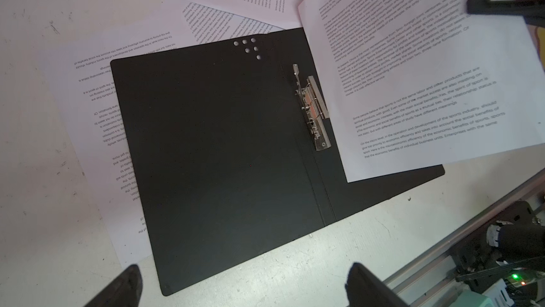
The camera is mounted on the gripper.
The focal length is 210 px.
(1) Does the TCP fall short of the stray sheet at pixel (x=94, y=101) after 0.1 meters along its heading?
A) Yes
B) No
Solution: A) Yes
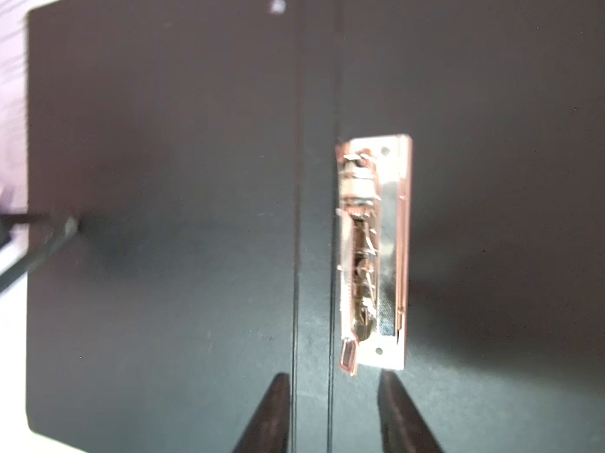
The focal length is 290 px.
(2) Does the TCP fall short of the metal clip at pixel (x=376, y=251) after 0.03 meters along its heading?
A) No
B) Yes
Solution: B) Yes
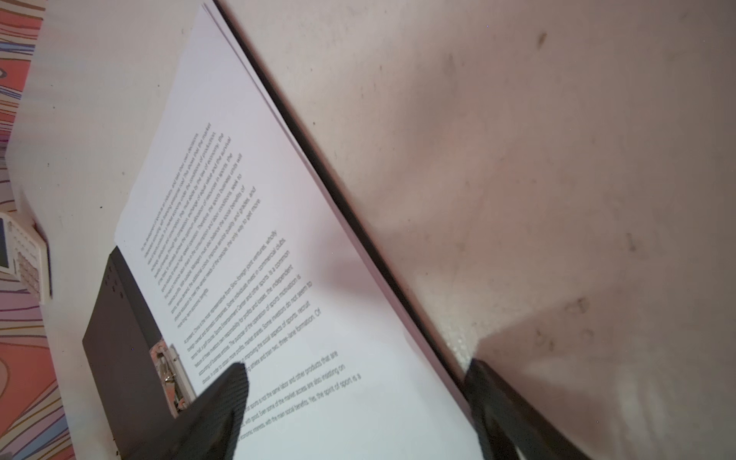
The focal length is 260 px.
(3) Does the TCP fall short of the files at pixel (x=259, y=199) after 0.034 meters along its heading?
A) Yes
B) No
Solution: A) Yes
